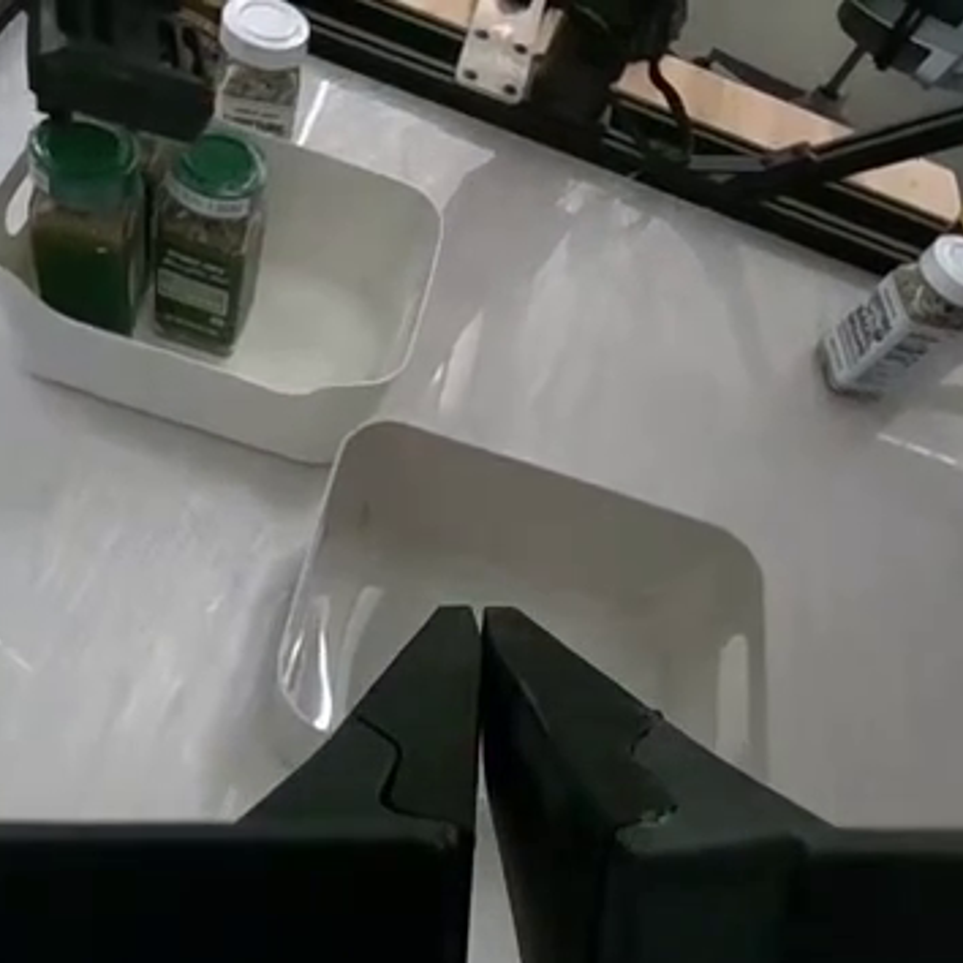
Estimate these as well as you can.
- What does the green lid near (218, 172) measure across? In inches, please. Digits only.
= 1.3
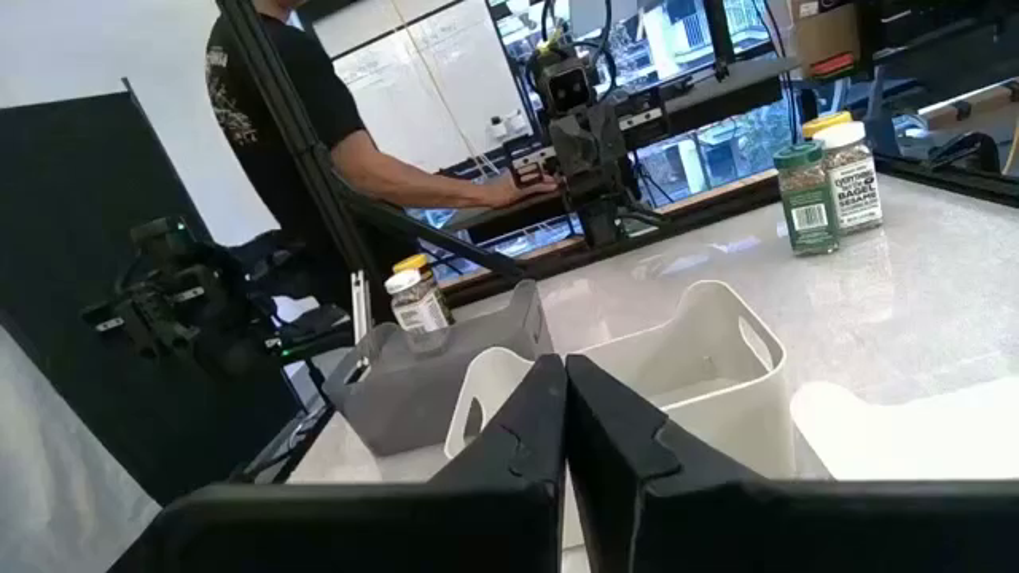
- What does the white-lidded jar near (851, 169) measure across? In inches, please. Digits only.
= 1.7
